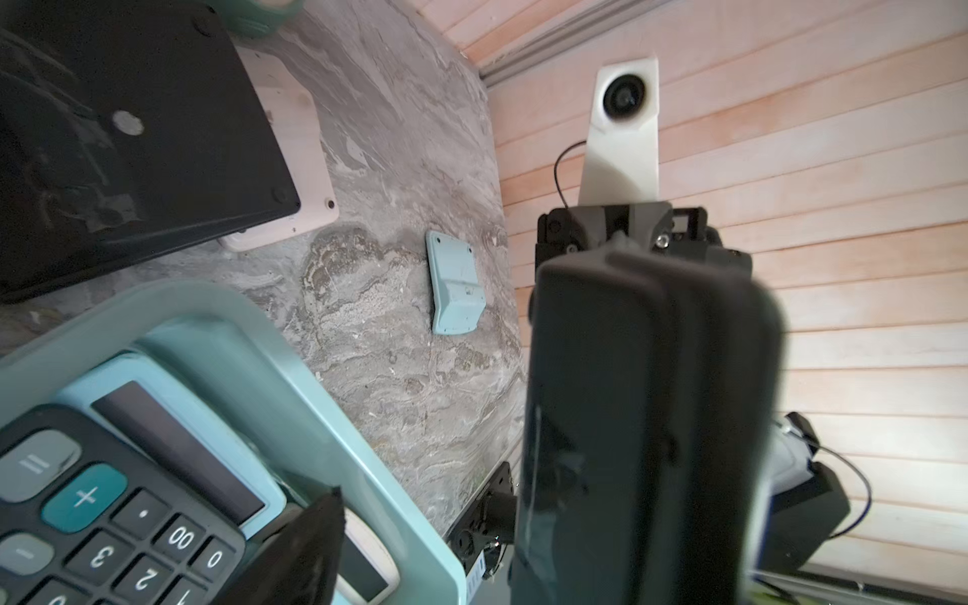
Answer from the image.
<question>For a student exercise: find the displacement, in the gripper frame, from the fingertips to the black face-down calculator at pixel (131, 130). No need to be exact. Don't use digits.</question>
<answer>Nineteen centimetres left; nine centimetres up; fifteen centimetres forward.</answer>
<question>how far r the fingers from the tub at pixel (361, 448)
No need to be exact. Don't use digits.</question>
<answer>Twelve centimetres.</answer>
